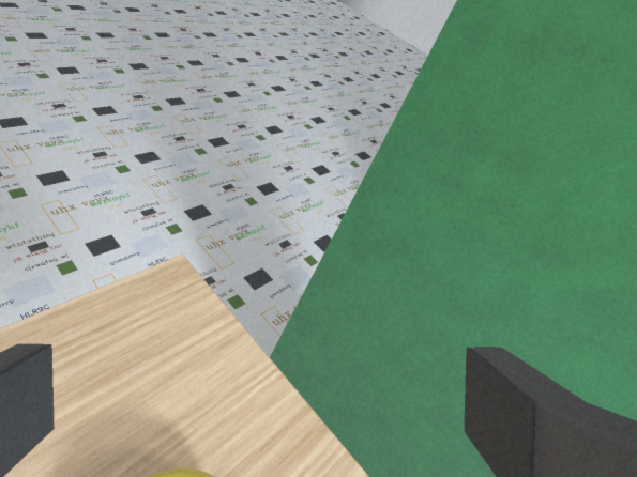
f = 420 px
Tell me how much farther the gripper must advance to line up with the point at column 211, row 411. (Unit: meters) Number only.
0.222
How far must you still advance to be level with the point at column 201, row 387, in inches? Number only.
9.2
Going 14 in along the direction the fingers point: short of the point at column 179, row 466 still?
Nope
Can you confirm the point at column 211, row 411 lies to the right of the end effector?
Nope
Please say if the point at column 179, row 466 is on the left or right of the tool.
left
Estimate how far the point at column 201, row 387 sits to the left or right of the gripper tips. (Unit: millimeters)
left 70
